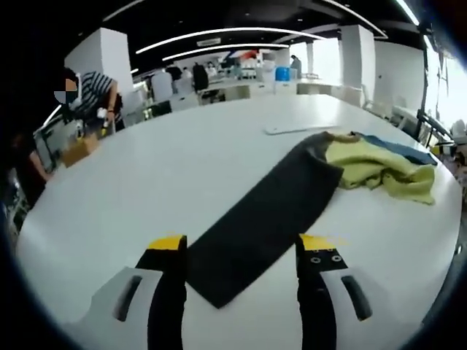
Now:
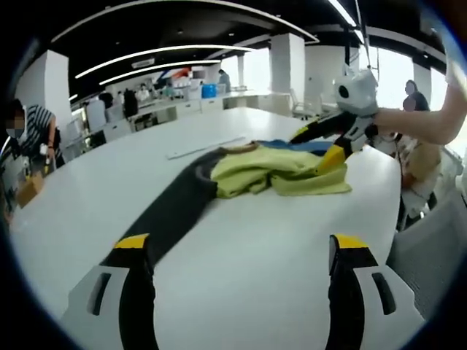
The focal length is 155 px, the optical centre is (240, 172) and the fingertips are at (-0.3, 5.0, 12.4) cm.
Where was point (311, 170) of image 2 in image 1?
[413, 175]
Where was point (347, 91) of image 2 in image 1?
out of view
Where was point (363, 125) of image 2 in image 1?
out of view
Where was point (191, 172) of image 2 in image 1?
[305, 152]
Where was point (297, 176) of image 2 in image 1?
[404, 178]
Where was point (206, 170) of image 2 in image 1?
[320, 154]
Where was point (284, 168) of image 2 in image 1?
[398, 168]
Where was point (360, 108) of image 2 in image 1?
out of view
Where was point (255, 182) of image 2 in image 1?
[371, 177]
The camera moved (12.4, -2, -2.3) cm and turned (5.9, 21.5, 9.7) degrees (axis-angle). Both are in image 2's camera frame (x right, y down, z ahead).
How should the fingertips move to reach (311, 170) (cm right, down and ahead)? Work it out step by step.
Same point in image 1: (413, 175)
Lens distortion: too large to triangulate
Depth ≈ 30.6 cm
Right of the camera ≈ 15.3 cm
Down from the camera ≈ -0.5 cm
Offset = (right, down, depth) − fingertips = (15.3, -0.5, 30.6) − (-0.3, 5.0, 12.4) = (15.6, -5.5, 18.2) cm
If I closed now, would that point be between the fingertips? no
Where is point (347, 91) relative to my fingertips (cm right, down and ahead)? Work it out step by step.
Same point in image 1: out of view, so can't triangulate
Depth ≈ 18.5 cm
Right of the camera ≈ 17.9 cm
Down from the camera ≈ -13.5 cm
Offset = (right, down, depth) − fingertips = (17.9, -13.5, 18.5) − (-0.3, 5.0, 12.4) = (18.2, -18.5, 6.1) cm
If I closed now, would that point be between the fingertips? no
